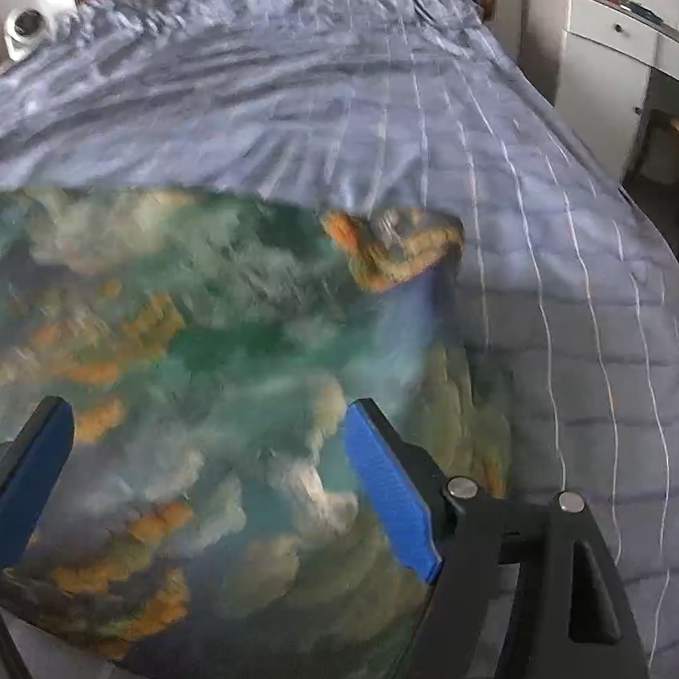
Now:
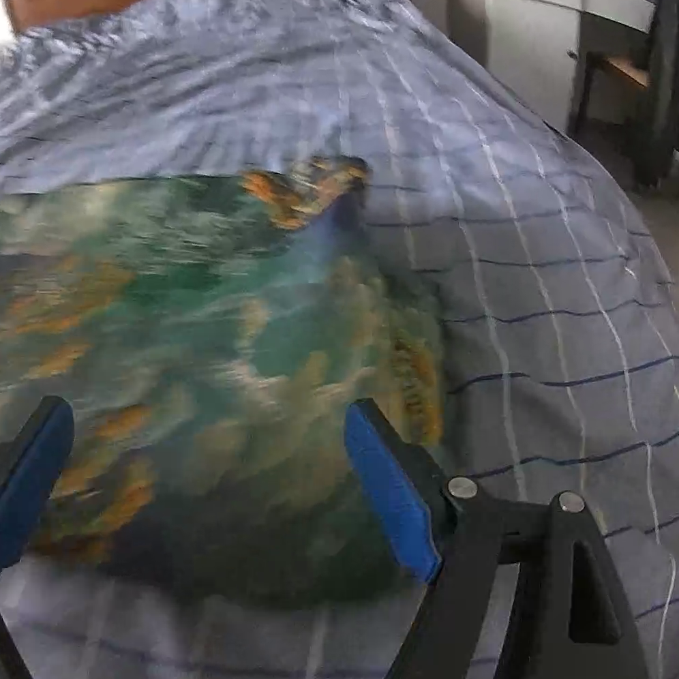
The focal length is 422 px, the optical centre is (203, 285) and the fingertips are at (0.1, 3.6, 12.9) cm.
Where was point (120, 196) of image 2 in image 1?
[179, 212]
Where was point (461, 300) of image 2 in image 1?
[532, 394]
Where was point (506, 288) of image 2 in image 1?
[573, 385]
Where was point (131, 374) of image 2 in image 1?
[179, 457]
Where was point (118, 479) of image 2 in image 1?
[148, 585]
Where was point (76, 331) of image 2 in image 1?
[115, 386]
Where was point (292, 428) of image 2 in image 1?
[353, 556]
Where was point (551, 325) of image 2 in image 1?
[611, 435]
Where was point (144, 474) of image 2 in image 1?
[179, 585]
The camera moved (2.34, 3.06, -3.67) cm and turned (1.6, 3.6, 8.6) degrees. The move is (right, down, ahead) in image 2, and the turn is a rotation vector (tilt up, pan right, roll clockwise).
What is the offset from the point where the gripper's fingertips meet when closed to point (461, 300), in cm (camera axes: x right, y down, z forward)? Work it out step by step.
Same point in image 1: (532, 394)
Lens distortion: too large to triangulate
Depth by eye: about 21.1 cm
Right of the camera: about 15.0 cm
Down from the camera: about 0.9 cm
From the fingertips = (right, down, depth) - fingertips = (15.0, 0.9, 21.1) - (0.1, 3.6, 12.9) = (14.9, -2.7, 8.2) cm
Between the fingers? no
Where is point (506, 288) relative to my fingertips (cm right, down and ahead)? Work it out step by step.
Same point in image 1: (573, 385)
Lens distortion: too large to triangulate
Depth by eye: about 21.1 cm
Right of the camera: about 18.7 cm
Down from the camera: about 0.2 cm
From the fingertips = (right, down, depth) - fingertips = (18.7, 0.2, 21.1) - (0.1, 3.6, 12.9) = (18.6, -3.4, 8.2) cm
Between the fingers? no
